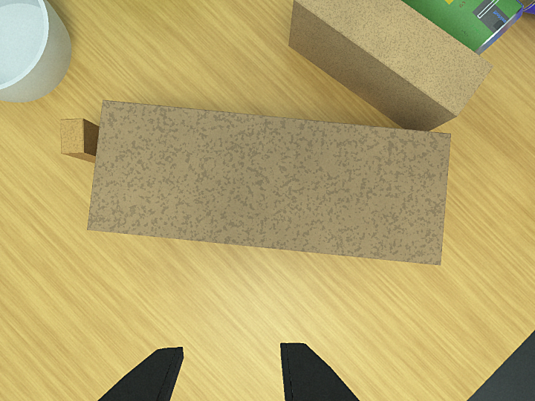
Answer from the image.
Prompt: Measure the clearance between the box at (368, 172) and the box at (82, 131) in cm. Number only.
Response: 1.4

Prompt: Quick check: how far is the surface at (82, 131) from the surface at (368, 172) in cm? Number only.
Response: 21.5

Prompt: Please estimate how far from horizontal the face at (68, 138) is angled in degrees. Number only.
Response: 0

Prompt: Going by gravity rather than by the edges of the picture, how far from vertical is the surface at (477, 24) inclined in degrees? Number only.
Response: 60

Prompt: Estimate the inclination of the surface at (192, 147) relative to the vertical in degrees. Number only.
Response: 90

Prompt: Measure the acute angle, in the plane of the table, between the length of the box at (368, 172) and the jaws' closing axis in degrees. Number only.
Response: 8

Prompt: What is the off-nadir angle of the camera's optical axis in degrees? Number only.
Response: 2

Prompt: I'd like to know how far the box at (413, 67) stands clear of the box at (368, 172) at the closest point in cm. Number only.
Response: 1.1

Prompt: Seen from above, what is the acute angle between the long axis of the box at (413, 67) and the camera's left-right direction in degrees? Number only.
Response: 36

